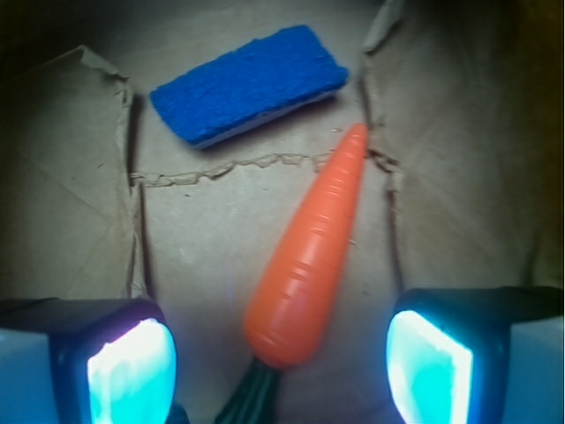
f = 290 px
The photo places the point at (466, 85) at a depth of 0.119 meters.
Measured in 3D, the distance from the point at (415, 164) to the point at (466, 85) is 0.043 meters.
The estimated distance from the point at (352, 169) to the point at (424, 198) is 0.035 meters.
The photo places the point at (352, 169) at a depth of 0.111 meters.
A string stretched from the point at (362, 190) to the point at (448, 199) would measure 0.037 meters.
